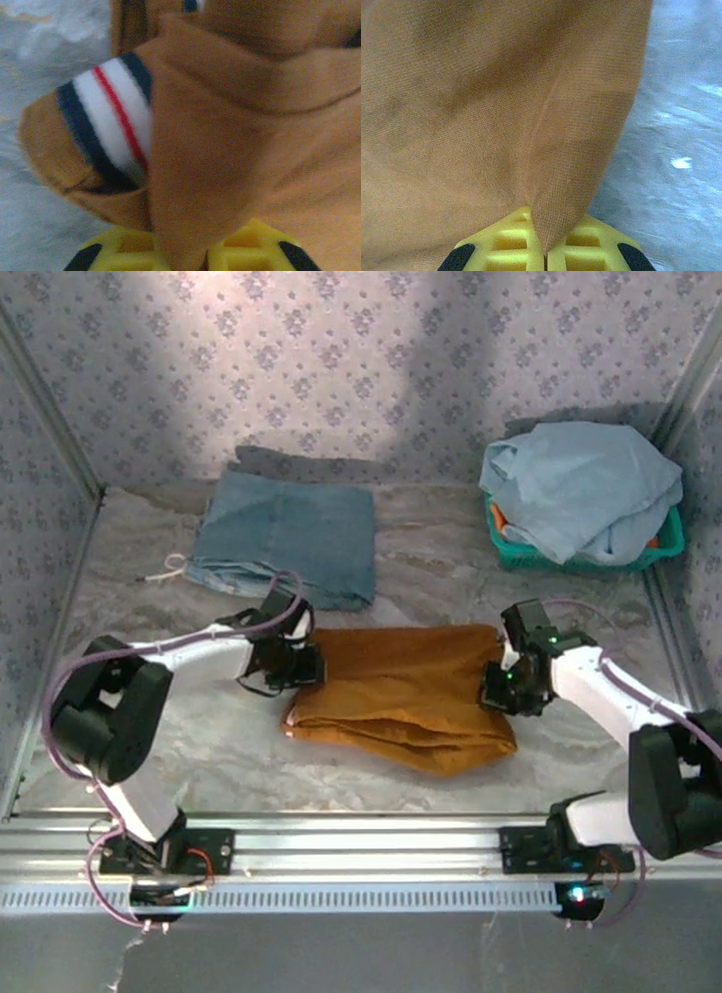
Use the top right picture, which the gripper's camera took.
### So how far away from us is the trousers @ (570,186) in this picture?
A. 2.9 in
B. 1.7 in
A

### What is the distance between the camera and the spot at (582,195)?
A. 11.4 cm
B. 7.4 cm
B

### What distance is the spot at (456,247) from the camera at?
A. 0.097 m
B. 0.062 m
B

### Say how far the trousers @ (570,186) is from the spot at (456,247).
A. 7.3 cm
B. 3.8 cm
B

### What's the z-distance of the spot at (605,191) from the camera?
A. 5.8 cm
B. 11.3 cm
B

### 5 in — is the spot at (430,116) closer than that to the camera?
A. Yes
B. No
A

